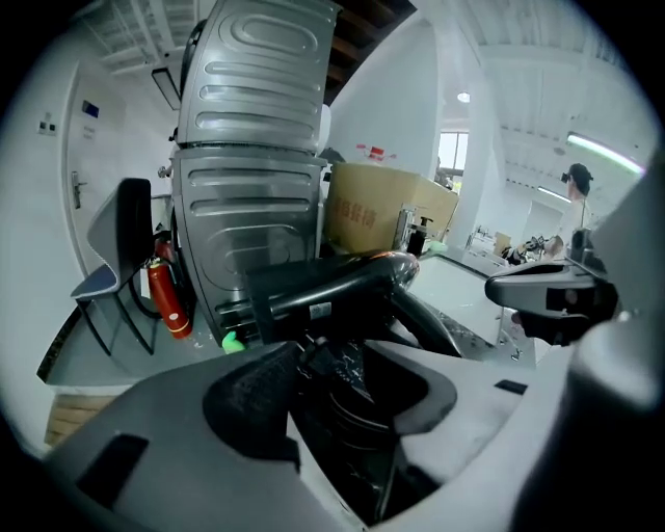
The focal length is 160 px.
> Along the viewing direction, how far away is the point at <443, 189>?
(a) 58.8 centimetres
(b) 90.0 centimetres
a
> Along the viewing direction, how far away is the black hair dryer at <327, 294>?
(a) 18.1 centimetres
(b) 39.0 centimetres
a
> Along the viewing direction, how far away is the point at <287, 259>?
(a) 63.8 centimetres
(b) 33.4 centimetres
a
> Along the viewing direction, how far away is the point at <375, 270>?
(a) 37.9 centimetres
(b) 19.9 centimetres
b
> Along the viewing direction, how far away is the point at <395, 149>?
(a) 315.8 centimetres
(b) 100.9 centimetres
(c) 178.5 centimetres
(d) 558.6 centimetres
b
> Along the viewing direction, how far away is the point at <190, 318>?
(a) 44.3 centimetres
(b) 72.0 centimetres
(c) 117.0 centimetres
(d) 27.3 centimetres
b
